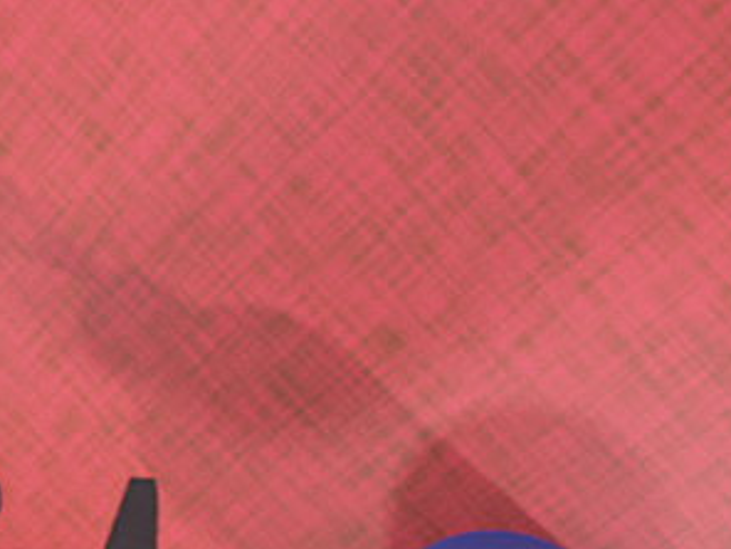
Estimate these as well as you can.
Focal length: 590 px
> Pixel (334, 297) closer than 10 centimeters to the lens? Write 1 for yes and 0 for no.
0
> Estimate depth: pixel (438, 21). Use centimeters. No need to be exact.
14 centimeters.
> Could you work out the distance between pixel (477, 87) and pixel (653, 290) (centimeters)? No need to be exact.
6 centimeters.
> Work out how far pixel (381, 16) is from the camera's viewpoint. Use centimeters. No need to be exact.
14 centimeters.
